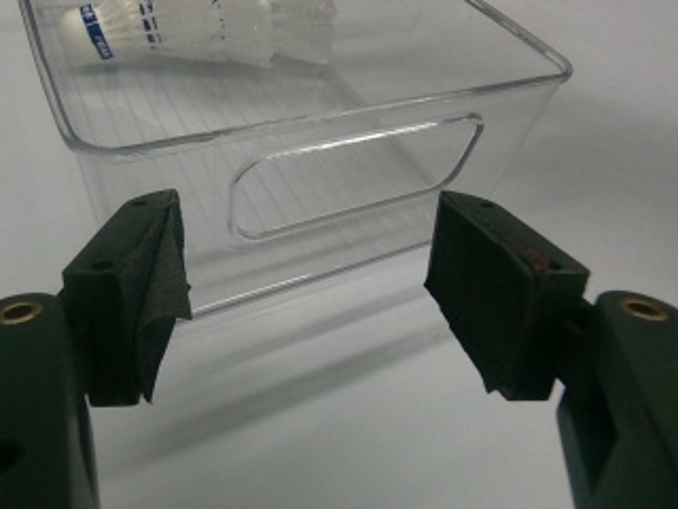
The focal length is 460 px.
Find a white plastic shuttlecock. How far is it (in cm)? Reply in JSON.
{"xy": [208, 39], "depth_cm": 27.1}
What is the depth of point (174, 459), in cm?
13.1
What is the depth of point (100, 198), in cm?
10.3
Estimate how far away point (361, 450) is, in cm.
14.0
